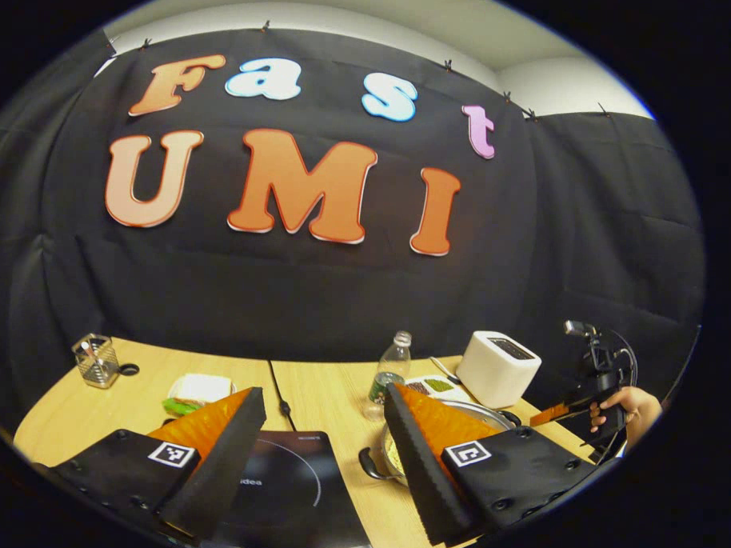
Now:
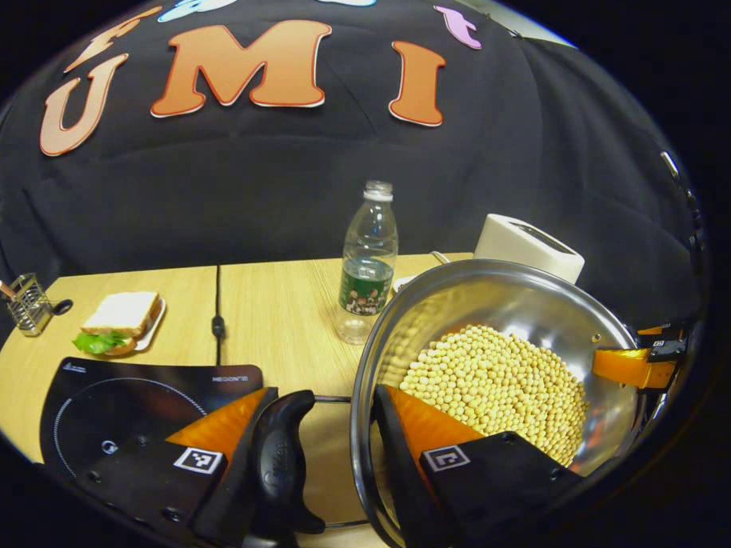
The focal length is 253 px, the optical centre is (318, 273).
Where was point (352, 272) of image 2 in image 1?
[379, 381]
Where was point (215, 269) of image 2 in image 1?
[267, 364]
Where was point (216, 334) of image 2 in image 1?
[284, 412]
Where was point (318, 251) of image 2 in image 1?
[341, 354]
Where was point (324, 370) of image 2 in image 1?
[357, 435]
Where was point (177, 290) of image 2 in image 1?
[239, 377]
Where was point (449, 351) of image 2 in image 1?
hidden
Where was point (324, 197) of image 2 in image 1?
[354, 314]
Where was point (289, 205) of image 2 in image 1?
[328, 318]
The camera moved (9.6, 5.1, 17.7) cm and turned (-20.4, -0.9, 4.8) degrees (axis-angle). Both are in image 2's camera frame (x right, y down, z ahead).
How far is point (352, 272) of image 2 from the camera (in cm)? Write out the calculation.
Match in image 1: (379, 381)
Lens distortion: too large to triangulate
Depth ~ 29.0 cm
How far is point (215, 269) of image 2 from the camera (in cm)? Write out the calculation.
Match in image 1: (267, 364)
Lens distortion: too large to triangulate
Depth ~ 50.7 cm
